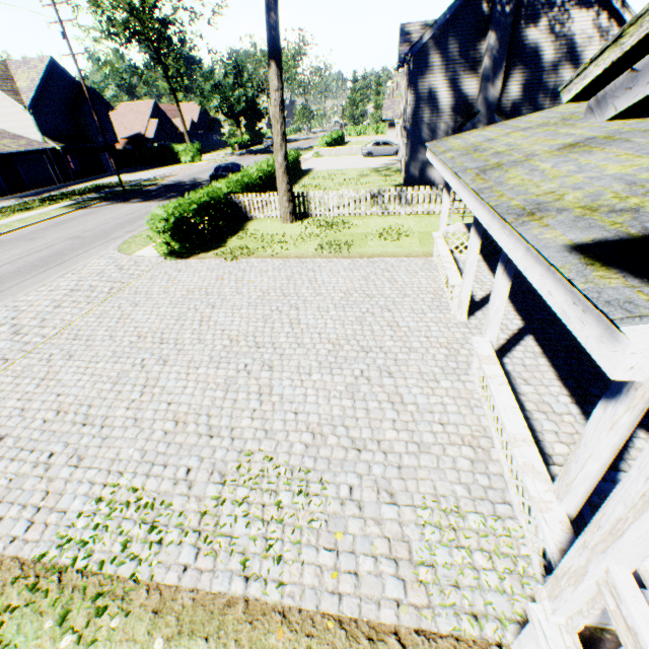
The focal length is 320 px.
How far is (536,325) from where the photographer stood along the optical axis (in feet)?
24.8

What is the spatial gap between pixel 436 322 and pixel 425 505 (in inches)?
180

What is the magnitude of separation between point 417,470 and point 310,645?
238cm

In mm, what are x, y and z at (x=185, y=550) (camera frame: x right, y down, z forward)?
(-1752, 2836, 4078)

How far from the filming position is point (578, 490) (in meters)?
3.13

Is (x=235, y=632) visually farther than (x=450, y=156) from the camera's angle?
No

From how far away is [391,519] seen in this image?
13.8 ft

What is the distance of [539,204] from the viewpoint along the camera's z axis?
330 centimetres

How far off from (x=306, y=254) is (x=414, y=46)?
45.0 ft

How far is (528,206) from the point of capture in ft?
11.0

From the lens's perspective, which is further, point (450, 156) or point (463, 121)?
point (463, 121)

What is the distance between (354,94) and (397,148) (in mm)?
55570

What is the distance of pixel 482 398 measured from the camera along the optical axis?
572cm

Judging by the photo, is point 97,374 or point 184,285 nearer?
point 97,374

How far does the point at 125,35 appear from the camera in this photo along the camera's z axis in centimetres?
3838

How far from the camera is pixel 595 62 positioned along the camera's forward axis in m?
1.16

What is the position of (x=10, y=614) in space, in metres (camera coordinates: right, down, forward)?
(-3.53, 3.26, 3.65)

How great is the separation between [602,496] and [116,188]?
36891mm

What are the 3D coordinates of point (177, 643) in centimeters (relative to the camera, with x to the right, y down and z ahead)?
(-151, 329, 335)

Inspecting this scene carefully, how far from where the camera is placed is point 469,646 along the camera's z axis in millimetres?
3184

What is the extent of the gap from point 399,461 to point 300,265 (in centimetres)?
813

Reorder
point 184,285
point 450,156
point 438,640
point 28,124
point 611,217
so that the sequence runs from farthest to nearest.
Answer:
point 28,124 → point 184,285 → point 450,156 → point 438,640 → point 611,217

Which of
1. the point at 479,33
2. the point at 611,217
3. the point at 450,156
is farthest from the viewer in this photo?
the point at 479,33
